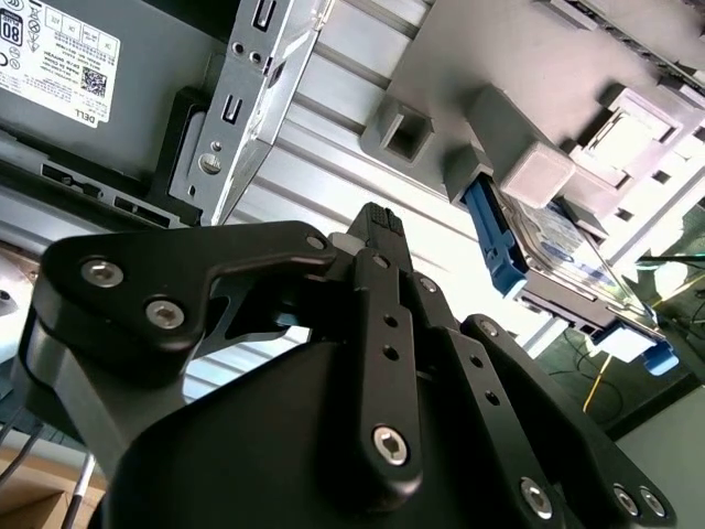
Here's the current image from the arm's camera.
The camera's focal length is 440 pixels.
If I'm looking through this camera, how far away is the spot at (x=592, y=428)?
~9.3 cm
Which one is deeper in the image, the spot at (x=197, y=158) or the spot at (x=523, y=82)?
the spot at (x=523, y=82)
Let me know whether the spot at (x=666, y=330) is farther from the camera than 200 cm. Reply YES or NO.
NO
Who's closer to the camera, the spot at (x=25, y=466) or the spot at (x=375, y=107)?
the spot at (x=375, y=107)
Distance of the spot at (x=230, y=278) from the lens?
~9.2 cm
Measure how far the spot at (x=197, y=158) and the spot at (x=666, y=330) are from each other.
~163.3 cm
